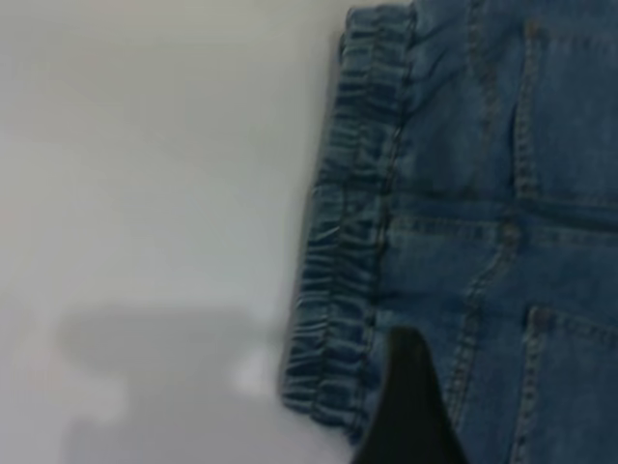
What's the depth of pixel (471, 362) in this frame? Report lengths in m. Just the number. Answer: 0.328
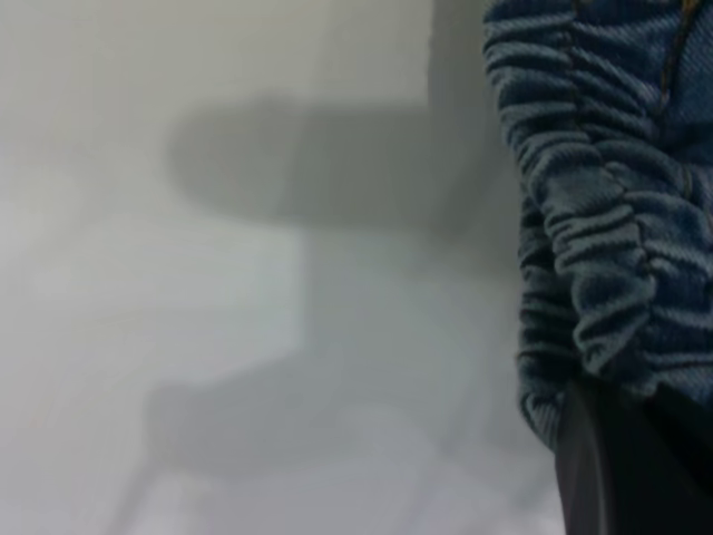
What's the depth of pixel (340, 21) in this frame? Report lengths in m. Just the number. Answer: 0.169
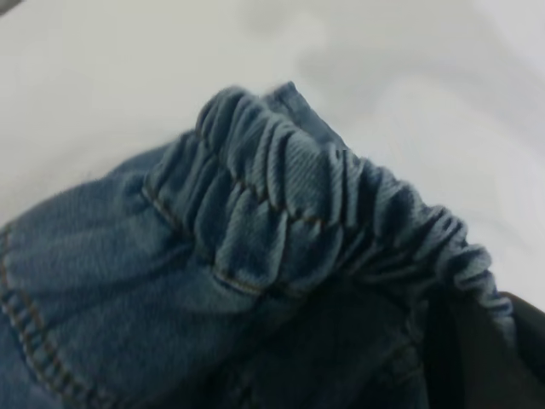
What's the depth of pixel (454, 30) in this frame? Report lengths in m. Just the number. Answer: 0.393
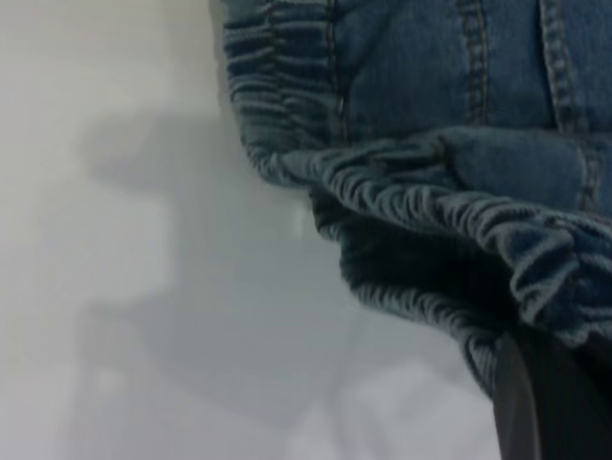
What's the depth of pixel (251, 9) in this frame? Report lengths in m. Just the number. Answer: 0.233
